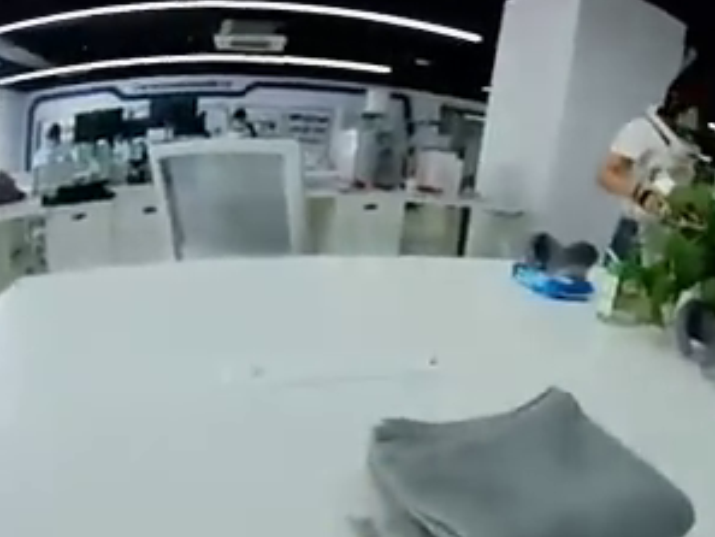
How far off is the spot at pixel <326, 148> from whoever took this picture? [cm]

Around 679 cm

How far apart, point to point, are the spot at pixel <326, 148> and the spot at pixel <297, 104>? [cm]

Around 74 cm

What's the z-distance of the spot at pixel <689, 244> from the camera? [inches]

Around 27 in

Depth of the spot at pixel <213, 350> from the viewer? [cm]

Around 58 cm

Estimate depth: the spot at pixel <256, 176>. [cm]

Around 121 cm

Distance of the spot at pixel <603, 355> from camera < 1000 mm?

Yep

